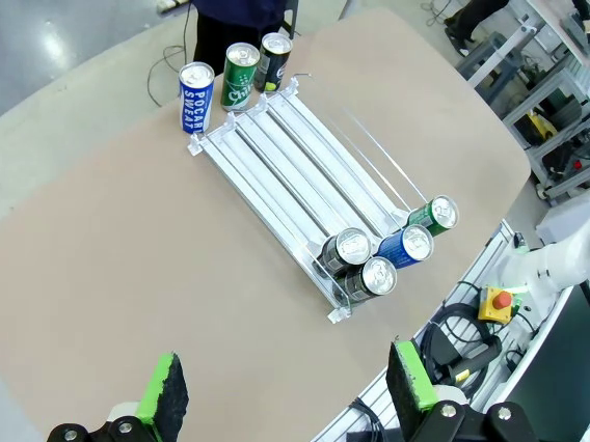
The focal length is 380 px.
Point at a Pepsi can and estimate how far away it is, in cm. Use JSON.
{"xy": [408, 246], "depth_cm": 48.5}
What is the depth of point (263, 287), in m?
0.58
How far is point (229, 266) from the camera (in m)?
0.58
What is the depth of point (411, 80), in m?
0.76
